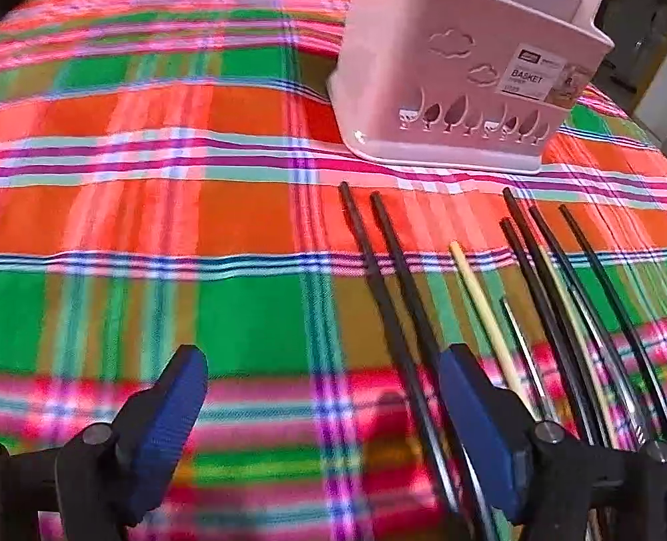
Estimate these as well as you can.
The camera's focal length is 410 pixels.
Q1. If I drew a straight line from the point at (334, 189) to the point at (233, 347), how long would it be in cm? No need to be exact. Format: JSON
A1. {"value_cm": 10}

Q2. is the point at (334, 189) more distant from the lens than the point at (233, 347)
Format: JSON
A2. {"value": true}

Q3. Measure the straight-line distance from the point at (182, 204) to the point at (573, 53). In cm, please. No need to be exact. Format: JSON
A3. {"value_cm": 23}

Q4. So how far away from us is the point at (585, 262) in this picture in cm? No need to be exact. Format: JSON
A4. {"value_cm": 21}

